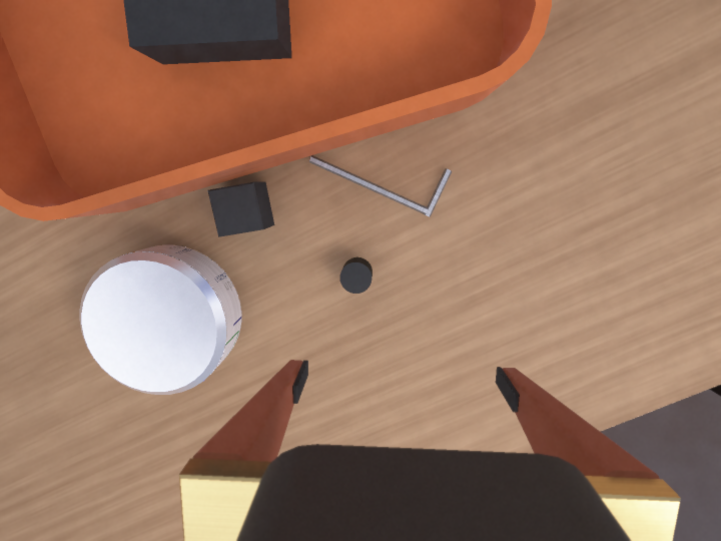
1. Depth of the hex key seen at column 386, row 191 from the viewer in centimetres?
25 centimetres
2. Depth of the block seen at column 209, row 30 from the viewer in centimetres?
20 centimetres
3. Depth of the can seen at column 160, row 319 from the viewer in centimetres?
24 centimetres
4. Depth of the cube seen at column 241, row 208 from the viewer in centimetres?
23 centimetres
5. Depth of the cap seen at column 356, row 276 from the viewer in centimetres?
24 centimetres
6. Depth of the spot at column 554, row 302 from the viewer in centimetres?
26 centimetres
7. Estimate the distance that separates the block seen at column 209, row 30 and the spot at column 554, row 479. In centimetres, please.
22 centimetres
